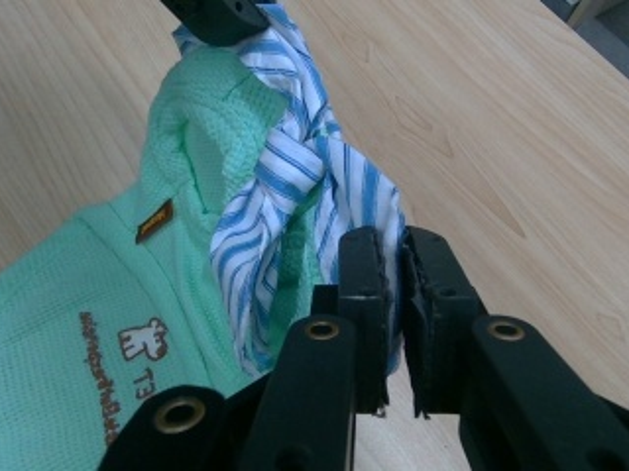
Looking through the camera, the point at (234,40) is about 5 inches away.
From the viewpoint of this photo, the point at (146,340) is 9 inches away.
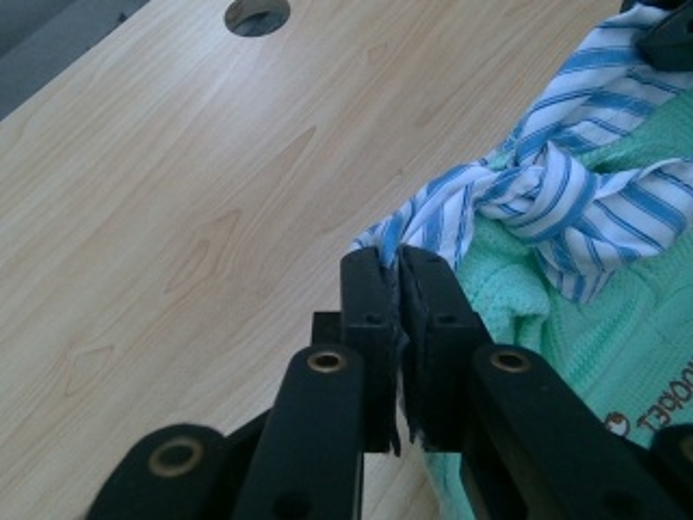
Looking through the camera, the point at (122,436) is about 9 inches away.
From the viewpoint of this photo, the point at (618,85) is 4 inches away.
